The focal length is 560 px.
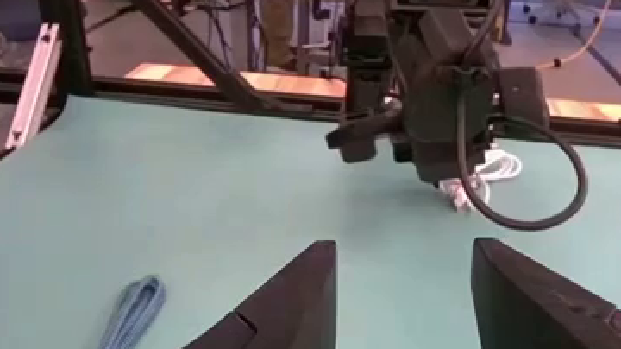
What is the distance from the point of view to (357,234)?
491 millimetres

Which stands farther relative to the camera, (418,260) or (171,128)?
(171,128)

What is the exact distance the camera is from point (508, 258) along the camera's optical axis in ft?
0.30

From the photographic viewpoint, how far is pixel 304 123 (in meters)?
0.68

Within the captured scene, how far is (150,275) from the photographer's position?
424 millimetres

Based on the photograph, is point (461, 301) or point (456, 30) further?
point (461, 301)

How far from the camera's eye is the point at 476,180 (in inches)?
21.88

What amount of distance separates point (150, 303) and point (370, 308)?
0.512 feet

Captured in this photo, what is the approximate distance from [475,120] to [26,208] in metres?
0.40

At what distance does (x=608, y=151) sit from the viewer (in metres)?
0.63

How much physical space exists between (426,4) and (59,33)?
18.88 inches

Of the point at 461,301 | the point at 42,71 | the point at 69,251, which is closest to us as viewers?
the point at 461,301

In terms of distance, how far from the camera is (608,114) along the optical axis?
0.71 m

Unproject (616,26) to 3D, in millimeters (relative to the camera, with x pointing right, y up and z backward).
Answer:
(2367, 1140, -4106)

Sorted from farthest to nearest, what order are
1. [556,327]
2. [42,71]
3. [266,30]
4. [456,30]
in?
[266,30] > [42,71] > [456,30] > [556,327]

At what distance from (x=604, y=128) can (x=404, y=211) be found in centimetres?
32.6

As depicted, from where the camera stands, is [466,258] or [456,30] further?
[466,258]

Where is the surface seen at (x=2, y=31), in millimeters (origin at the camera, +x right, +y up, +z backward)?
(-1202, 560, -2319)

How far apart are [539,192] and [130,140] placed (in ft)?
1.45

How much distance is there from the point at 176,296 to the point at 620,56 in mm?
3880

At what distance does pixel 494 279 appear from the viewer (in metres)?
0.09

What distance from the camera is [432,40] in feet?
1.16

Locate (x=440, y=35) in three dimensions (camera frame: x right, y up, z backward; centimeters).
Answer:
(8.3, 8.8, -35.0)
